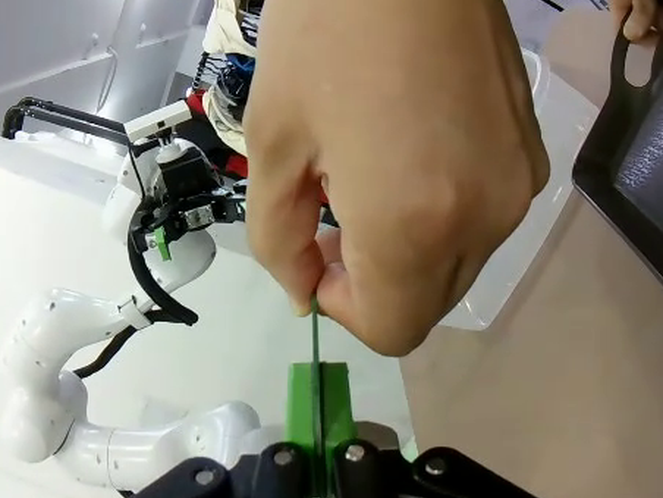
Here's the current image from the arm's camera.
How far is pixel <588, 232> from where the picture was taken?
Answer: About 0.48 metres.
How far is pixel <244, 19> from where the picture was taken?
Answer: About 1.63 metres.
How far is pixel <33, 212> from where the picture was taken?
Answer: About 1.75 metres.
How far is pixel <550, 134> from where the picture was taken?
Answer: About 0.48 metres.
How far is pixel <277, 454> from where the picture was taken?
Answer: About 0.12 metres.
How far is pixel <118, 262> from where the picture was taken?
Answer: About 1.85 metres.
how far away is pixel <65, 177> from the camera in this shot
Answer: About 1.81 metres.
